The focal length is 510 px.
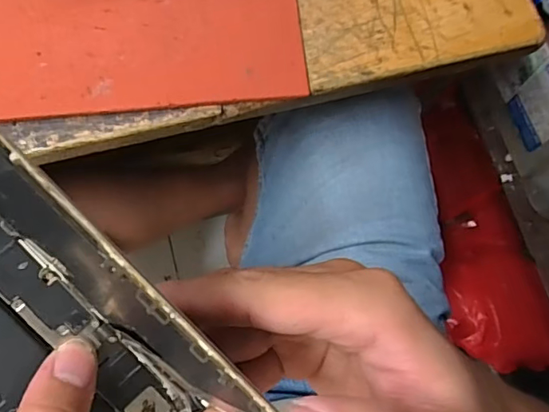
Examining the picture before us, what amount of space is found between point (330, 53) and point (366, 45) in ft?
0.083

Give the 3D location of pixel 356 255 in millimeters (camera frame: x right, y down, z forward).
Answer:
(66, 41, 428)

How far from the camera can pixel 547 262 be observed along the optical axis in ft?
1.685

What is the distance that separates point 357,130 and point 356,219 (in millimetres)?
78

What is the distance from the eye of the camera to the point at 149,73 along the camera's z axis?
33.3 centimetres

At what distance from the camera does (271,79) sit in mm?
338

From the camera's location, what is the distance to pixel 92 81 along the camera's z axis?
0.328m

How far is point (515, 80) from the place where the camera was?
477 mm

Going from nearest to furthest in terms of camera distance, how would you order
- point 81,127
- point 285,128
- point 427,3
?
1. point 81,127
2. point 427,3
3. point 285,128

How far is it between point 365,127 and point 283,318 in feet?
1.010

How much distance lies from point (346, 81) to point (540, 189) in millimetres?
250

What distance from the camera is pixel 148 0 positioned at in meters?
0.346

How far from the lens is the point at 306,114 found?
461 mm

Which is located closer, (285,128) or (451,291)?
(285,128)

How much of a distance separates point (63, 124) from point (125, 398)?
0.198 m

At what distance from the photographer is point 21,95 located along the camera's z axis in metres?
0.319

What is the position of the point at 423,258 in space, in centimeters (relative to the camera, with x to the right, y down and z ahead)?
(12.2, 4.3, 43.8)

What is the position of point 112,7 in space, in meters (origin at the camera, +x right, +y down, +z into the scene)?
(-0.112, -0.138, 0.345)

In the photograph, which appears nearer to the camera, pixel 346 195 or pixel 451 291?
pixel 346 195

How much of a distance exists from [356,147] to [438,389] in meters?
0.297

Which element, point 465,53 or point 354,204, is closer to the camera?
point 465,53

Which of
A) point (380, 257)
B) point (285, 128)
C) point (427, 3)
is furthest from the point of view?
point (285, 128)

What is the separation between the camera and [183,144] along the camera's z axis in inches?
34.65
